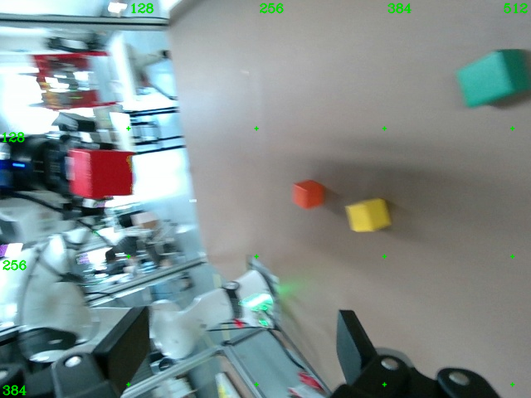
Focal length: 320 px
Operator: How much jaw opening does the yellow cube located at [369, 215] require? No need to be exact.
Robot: 0.07 m
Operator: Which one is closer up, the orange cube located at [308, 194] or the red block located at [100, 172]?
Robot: the red block
